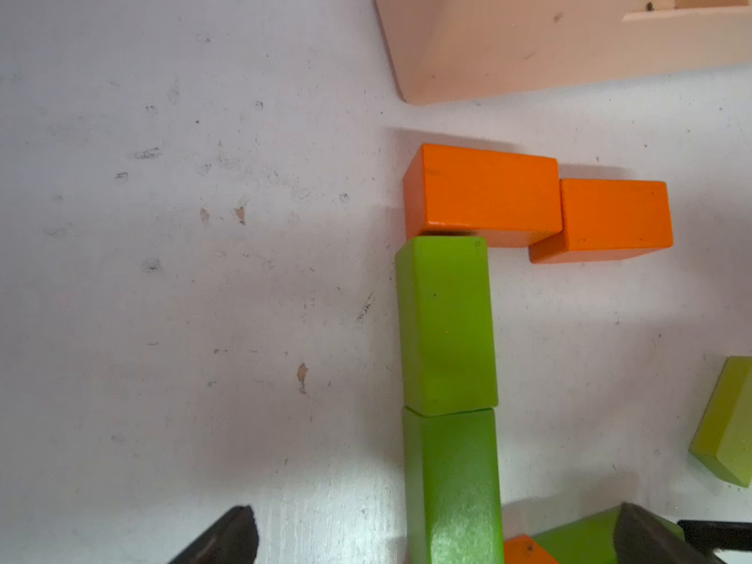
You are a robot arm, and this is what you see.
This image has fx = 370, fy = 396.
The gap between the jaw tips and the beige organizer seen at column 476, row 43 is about 14.6 cm.
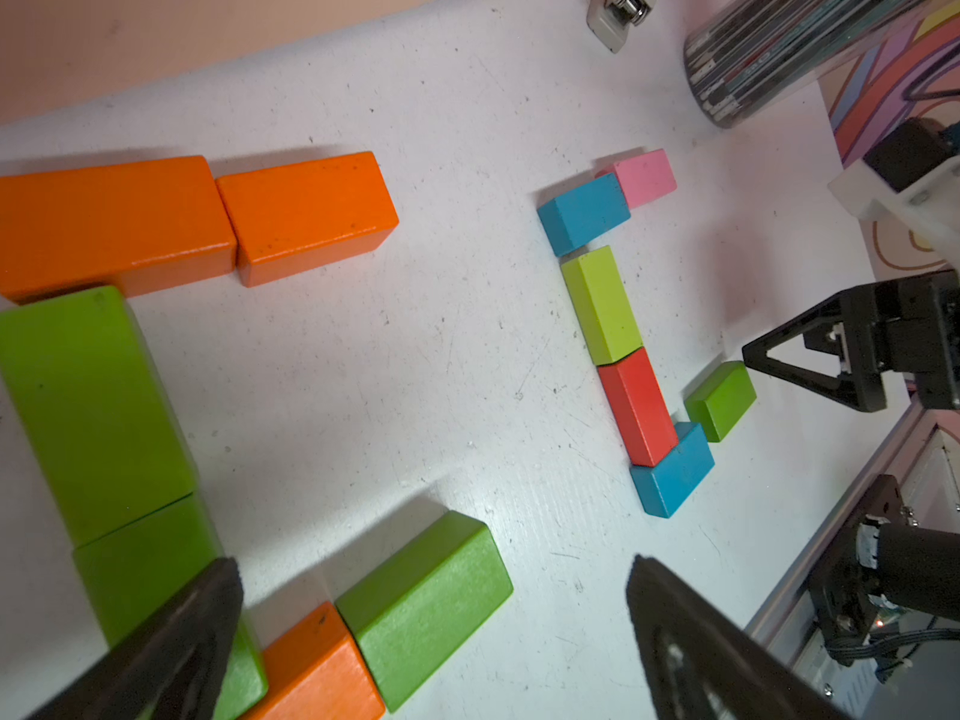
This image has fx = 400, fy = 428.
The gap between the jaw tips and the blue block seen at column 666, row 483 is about 19.5 cm.
